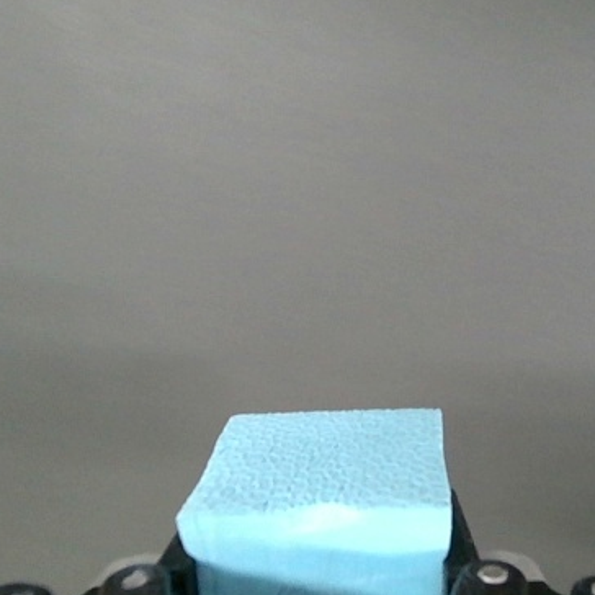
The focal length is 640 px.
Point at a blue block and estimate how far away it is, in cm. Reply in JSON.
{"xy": [313, 523], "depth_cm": 13.0}
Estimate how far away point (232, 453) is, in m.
0.158
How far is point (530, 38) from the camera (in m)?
0.374
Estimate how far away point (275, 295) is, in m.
0.409
